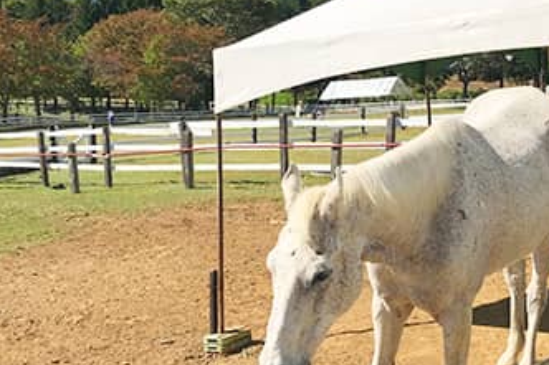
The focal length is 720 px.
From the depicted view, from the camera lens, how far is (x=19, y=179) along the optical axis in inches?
639

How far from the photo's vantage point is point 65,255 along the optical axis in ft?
28.4

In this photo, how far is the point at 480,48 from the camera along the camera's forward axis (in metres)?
4.25

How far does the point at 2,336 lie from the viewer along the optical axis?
6099 mm

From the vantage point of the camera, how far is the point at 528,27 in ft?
13.5

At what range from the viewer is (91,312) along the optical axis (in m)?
6.57

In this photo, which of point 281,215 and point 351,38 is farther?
point 281,215

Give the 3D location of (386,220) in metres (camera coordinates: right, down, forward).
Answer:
(0.48, 0.16, 3.09)

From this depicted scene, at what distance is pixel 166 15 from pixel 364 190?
44988 mm

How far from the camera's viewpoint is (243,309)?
641cm

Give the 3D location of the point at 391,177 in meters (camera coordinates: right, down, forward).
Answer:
(0.51, -0.02, 3.16)

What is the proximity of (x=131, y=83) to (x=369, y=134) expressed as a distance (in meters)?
19.4

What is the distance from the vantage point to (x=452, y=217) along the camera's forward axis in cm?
341

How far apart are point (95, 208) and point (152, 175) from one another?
14.8 ft

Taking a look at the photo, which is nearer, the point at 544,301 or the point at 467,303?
the point at 467,303

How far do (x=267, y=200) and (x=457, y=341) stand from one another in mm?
8166

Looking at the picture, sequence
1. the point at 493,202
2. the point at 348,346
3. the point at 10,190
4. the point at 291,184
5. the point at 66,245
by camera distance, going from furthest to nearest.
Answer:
the point at 10,190, the point at 66,245, the point at 348,346, the point at 493,202, the point at 291,184

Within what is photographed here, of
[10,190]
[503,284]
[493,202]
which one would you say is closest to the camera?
[493,202]

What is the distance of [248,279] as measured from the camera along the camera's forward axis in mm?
7309

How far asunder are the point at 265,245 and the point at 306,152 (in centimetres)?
964

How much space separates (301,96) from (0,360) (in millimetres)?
45043

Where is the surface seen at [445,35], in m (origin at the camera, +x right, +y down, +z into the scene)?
(1.03, -0.88, 4.33)

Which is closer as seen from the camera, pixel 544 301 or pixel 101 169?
pixel 544 301
